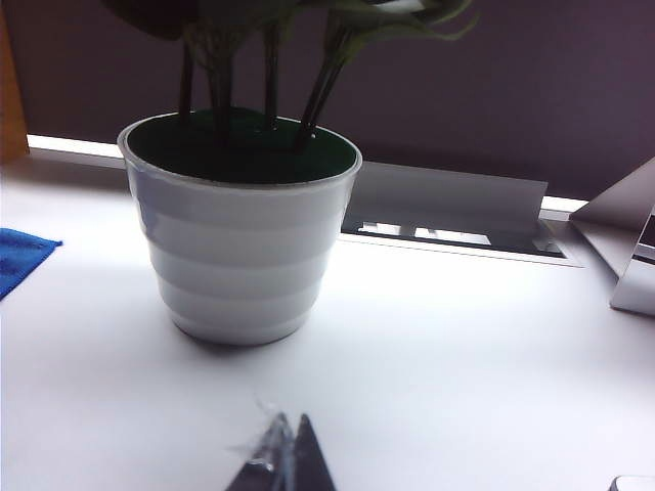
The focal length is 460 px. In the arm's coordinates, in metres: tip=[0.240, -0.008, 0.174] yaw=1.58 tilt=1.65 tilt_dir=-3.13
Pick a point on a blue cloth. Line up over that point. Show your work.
Blue cloth: at (22, 256)
Spot straight below the gripper: below the picture
Error right in the picture ≈ -0.258 m
Error up in the picture ≈ 0.296 m
Picture right, in the arm's axes = (cos(yaw), sin(yaw)) = (cos(1.58), sin(1.58)) = (-0.009, 1.000)
Picture up, in the arm's axes = (-sin(yaw), cos(yaw)) = (-1.000, -0.009)
Move = error right × picture right + error up × picture up = -0.258 × (-0.009, 1.000) + 0.296 × (-1.000, -0.009) = (-0.294, -0.261) m
New position = tip + move = (0.240, -0.008) + (-0.294, -0.261) = (-0.054, -0.269) m
Length of the move = √((-0.294)² + (-0.261)²) = 0.393 m
Lined up to begin with (within 0.02 m)? 0.393 ≥ 0.02, so no
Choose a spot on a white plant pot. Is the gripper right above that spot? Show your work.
White plant pot: at (239, 246)
Spot straight below the gripper: below the picture
Error right in the picture ≈ -0.047 m
Error up in the picture ≈ 0.188 m
Picture right, in the arm's axes = (cos(yaw), sin(yaw)) = (cos(1.58), sin(1.58)) = (-0.009, 1.000)
Picture up, in the arm's axes = (-sin(yaw), cos(yaw)) = (-1.000, -0.009)
Move = error right × picture right + error up × picture up = -0.047 × (-0.009, 1.000) + 0.188 × (-1.000, -0.009) = (-0.188, -0.049) m
New position = tip + move = (0.240, -0.008) + (-0.188, -0.049) = (0.052, -0.057) m
Length of the move = √((-0.188)² + (-0.049)²) = 0.194 m
Lined up (within 0.02 m)? 0.194 ≥ 0.02, so no
